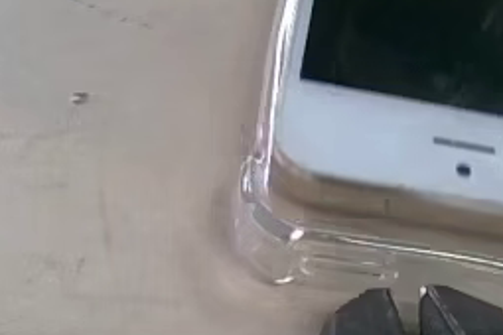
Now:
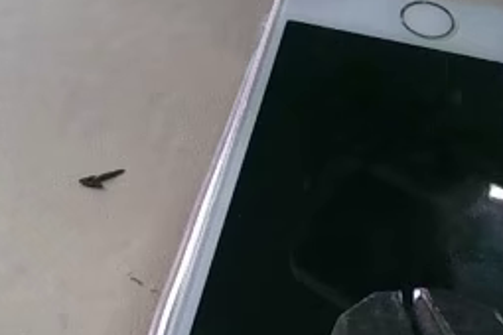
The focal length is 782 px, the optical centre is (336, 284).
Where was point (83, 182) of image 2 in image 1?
out of view
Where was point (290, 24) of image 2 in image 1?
out of view
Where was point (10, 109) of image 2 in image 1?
out of view
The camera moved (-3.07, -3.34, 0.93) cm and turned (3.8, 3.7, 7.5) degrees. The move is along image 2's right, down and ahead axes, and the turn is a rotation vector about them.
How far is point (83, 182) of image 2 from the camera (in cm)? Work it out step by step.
Same point in image 1: out of view, so can't triangulate
Depth ≈ 12.8 cm
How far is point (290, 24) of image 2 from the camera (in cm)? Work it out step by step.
Same point in image 1: out of view, so can't triangulate
Depth ≈ 14.9 cm
